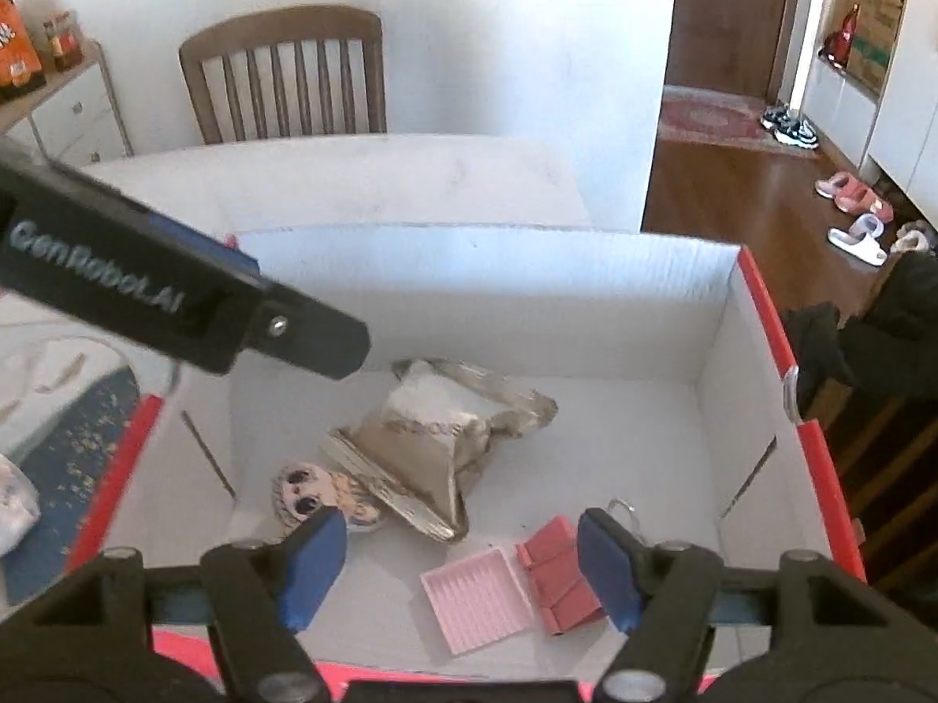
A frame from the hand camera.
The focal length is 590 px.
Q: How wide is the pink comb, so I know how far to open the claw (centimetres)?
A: Best guess: 4.8 centimetres.
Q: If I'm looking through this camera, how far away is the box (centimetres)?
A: That's 25.5 centimetres.
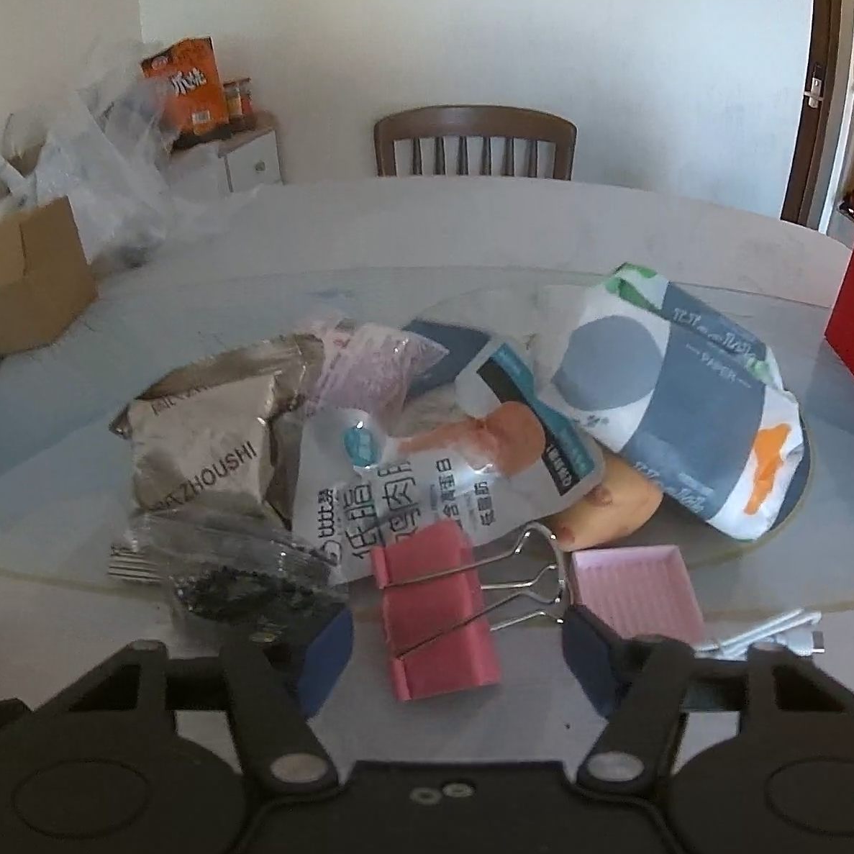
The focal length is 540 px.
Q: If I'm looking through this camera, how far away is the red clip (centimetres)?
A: That's 15.4 centimetres.
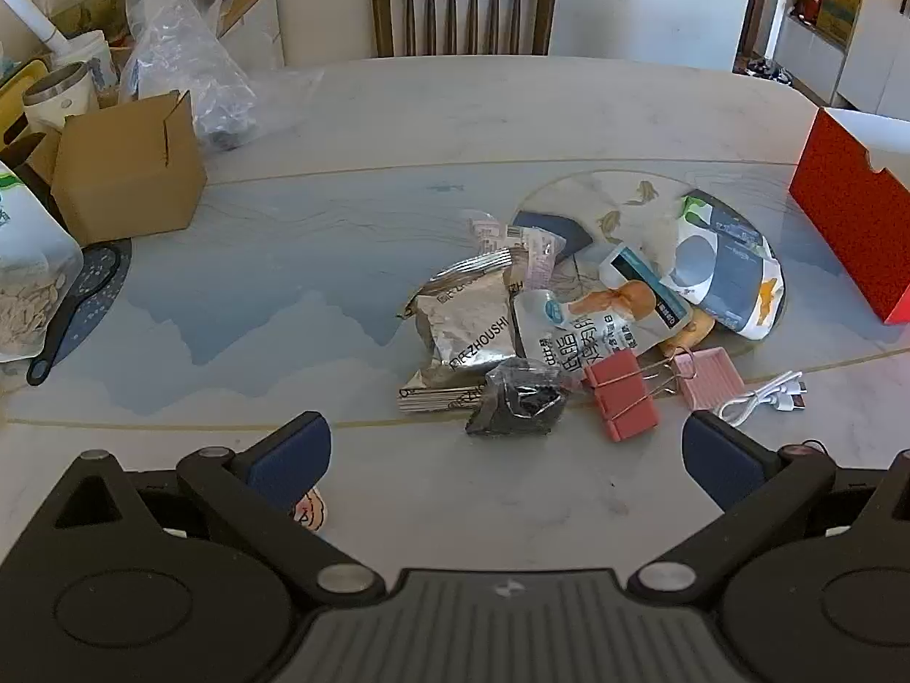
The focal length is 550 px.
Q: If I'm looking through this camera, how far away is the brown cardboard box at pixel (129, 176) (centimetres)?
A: That's 40.0 centimetres.
